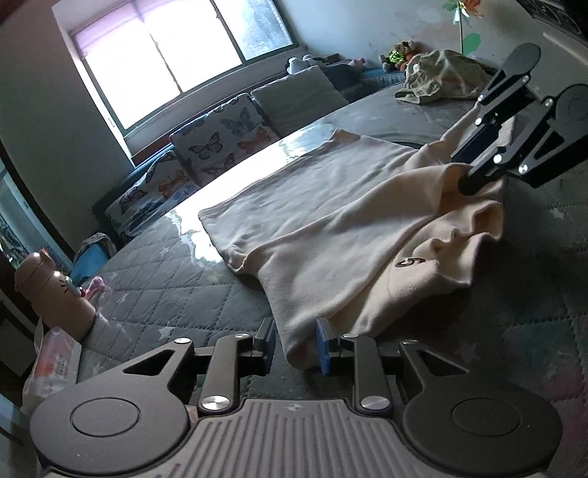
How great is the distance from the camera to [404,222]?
0.22 m

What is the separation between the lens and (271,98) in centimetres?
168.1

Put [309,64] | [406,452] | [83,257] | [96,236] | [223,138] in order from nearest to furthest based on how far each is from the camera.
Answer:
1. [406,452]
2. [83,257]
3. [96,236]
4. [223,138]
5. [309,64]

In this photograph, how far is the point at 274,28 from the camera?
2185 mm

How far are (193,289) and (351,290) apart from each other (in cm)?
18.5

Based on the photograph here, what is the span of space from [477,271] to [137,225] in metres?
1.69

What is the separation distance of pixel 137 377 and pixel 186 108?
104.35 inches

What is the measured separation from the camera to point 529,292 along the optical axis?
0.437 feet

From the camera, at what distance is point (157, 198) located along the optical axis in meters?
1.51

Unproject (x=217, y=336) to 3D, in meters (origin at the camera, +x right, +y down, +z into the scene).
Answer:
(-0.067, 0.066, 0.220)

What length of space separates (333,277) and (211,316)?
0.390 feet

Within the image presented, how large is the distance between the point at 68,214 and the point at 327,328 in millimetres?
2166

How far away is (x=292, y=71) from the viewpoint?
184.9 cm

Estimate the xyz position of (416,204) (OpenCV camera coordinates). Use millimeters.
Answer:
(102, -46, 214)

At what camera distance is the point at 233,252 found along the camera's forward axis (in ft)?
0.91

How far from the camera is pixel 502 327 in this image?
0.422 feet

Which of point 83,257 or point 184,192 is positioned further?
point 184,192

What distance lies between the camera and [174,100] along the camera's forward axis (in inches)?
82.56

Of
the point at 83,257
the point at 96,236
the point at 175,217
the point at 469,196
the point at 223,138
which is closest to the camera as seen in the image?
the point at 469,196

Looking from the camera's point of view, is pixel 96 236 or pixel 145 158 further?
pixel 145 158

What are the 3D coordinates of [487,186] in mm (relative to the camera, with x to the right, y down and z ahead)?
(160, -61, 184)

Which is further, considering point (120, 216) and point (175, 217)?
point (120, 216)

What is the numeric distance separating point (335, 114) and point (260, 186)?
347mm
